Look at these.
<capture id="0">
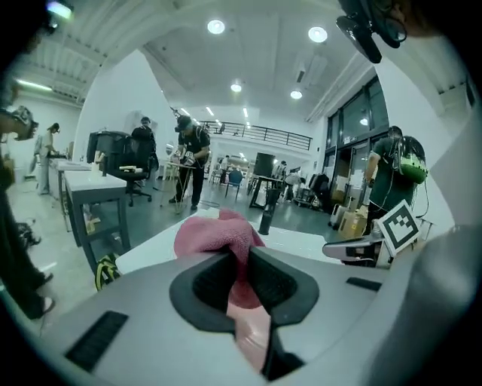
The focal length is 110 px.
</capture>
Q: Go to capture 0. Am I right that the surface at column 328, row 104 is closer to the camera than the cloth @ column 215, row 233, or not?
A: No
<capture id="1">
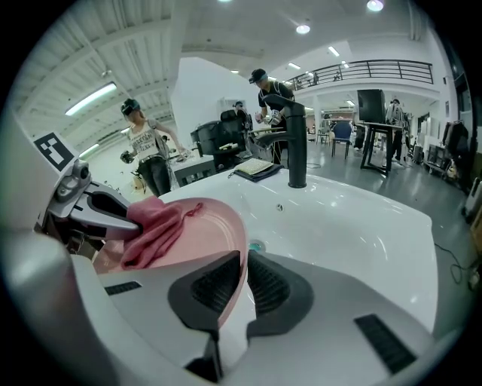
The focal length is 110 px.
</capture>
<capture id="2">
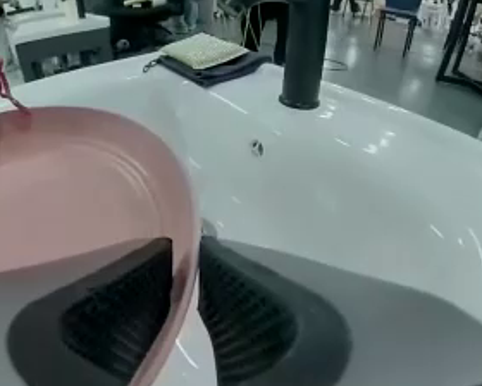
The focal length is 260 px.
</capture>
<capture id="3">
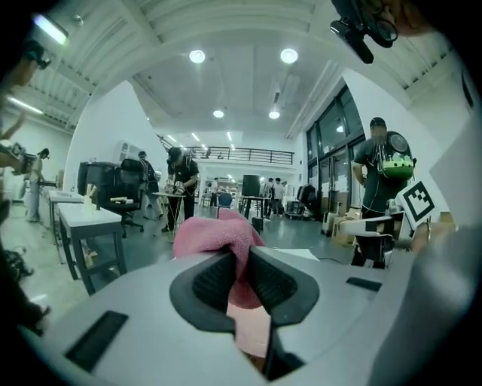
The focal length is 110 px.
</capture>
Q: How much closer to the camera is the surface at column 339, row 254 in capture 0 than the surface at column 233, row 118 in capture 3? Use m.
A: 4.94 meters
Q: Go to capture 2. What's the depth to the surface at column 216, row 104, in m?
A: Approximately 0.29 meters
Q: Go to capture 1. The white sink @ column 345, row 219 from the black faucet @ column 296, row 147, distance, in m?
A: Approximately 0.16 meters
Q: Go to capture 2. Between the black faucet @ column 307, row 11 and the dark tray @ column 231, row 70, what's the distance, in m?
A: Approximately 0.15 meters
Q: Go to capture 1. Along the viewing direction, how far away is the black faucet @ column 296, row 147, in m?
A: Approximately 0.21 meters
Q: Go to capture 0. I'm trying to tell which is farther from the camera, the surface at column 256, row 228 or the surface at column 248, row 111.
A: The surface at column 248, row 111
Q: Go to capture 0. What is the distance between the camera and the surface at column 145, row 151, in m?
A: Approximately 1.55 meters
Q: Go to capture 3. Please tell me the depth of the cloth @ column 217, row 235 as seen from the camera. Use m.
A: Approximately 0.10 meters
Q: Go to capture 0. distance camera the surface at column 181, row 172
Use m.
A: Approximately 1.72 meters
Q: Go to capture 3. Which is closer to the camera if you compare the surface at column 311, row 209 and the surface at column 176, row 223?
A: The surface at column 176, row 223
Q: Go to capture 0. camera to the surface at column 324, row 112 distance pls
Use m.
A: Approximately 3.87 meters
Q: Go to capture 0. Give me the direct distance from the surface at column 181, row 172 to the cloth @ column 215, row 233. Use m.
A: Approximately 1.88 meters
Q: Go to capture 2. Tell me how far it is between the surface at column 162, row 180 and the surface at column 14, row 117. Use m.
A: Approximately 0.14 meters
